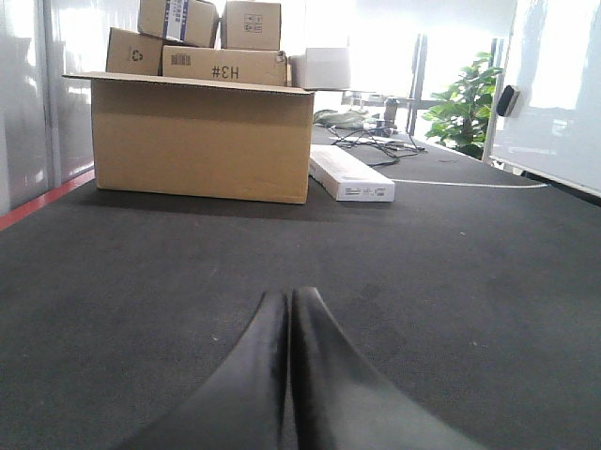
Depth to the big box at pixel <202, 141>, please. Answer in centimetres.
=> 94.8 cm from the camera.
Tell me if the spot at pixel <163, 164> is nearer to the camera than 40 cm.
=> no
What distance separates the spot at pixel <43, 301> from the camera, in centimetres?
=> It's roughly 52.1 cm from the lens.
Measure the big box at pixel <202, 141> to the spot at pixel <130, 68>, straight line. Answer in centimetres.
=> Around 21.3 cm, point to point.
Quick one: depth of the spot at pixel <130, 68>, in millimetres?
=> Close to 961 mm.
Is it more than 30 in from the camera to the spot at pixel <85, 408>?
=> no
